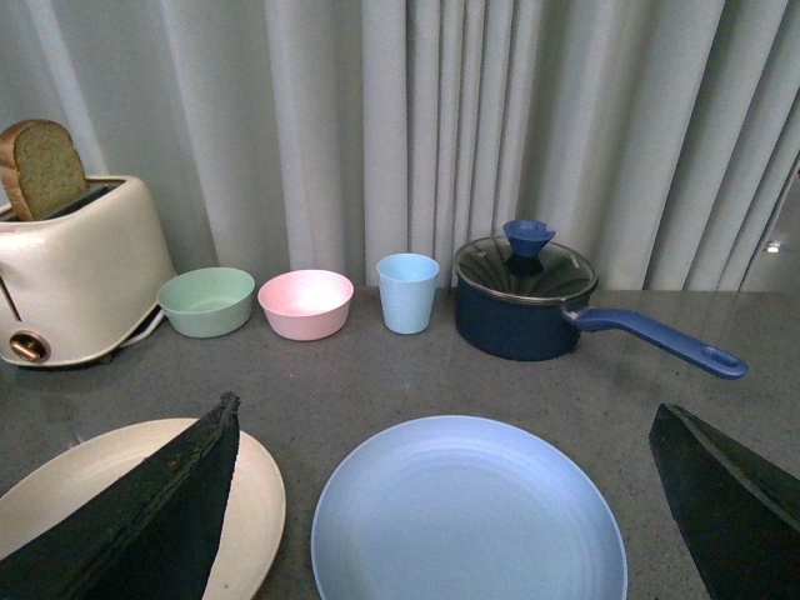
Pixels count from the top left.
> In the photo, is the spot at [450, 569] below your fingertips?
yes
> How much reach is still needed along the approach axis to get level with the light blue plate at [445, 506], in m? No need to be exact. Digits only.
0.19
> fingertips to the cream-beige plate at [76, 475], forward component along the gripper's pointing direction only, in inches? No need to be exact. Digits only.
8
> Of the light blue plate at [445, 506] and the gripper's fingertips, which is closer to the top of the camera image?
the gripper's fingertips
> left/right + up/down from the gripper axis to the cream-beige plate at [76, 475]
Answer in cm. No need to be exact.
left by 27 / down by 25
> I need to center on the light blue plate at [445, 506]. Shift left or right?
right
